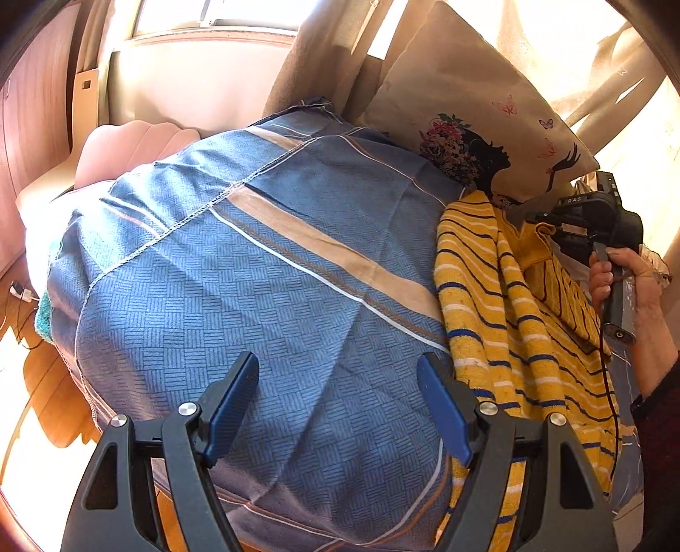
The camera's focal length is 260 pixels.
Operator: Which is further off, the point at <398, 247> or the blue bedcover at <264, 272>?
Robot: the point at <398, 247>
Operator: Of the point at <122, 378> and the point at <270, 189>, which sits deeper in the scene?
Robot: the point at <270, 189>
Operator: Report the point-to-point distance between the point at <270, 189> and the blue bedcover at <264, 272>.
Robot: around 9.7 centimeters
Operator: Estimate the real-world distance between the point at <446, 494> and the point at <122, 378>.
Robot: around 19.0 centimeters
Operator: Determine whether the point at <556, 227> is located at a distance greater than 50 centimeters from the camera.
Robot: no
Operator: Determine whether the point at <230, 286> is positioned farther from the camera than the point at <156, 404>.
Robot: yes
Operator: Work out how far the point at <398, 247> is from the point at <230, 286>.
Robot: around 15.1 centimeters
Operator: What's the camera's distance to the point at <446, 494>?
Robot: around 10.9 centimeters
